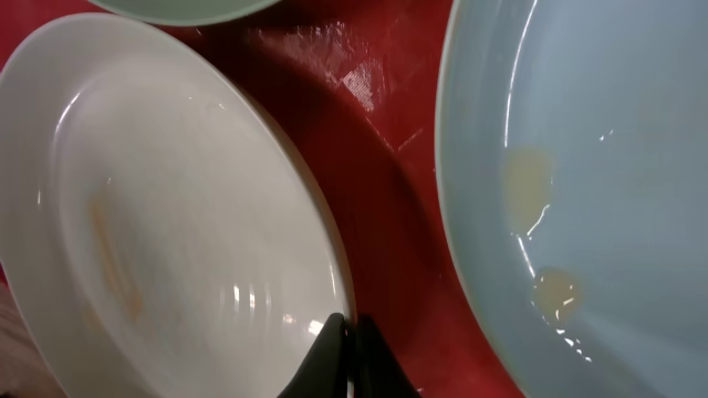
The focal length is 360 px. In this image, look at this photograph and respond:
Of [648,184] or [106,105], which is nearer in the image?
[648,184]

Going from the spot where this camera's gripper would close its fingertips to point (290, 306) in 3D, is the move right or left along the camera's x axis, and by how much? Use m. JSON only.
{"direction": "left", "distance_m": 0.021}

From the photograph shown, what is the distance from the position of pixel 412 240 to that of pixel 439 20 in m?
0.06

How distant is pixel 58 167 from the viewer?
0.526 ft

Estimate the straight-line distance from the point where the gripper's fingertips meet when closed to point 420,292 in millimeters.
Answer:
31

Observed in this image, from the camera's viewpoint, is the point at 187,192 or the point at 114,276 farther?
the point at 114,276

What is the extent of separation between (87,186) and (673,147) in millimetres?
202

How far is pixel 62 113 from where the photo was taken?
0.15 m

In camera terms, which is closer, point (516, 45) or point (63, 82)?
point (516, 45)

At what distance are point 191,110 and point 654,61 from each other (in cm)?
12.3

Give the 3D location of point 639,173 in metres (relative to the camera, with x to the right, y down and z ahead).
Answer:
(0.064, -0.005, 0.079)

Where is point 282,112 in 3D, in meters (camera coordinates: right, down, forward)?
(-0.022, -0.027, 0.114)

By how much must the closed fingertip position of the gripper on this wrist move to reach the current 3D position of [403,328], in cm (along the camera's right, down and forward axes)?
(1.8, 1.0, 2.8)

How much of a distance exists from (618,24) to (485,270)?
63mm

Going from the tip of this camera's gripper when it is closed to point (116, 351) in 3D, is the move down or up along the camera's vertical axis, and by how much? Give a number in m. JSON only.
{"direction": "down", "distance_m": 0.040}

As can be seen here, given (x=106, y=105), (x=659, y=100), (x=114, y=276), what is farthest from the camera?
(x=114, y=276)

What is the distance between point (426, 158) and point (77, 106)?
0.464 feet

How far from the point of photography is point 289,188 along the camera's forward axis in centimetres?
11.1

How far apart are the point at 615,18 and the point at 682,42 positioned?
13 millimetres

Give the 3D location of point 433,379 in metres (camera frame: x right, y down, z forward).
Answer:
(0.029, 0.063, 0.124)

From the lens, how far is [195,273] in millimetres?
141

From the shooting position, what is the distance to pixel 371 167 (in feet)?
0.35

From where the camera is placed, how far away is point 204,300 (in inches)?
5.64

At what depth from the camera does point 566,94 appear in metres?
0.08

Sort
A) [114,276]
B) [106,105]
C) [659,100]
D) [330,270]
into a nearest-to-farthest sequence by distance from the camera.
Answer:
[659,100]
[330,270]
[106,105]
[114,276]

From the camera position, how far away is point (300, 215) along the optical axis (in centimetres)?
11.2

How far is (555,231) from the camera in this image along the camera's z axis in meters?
0.09
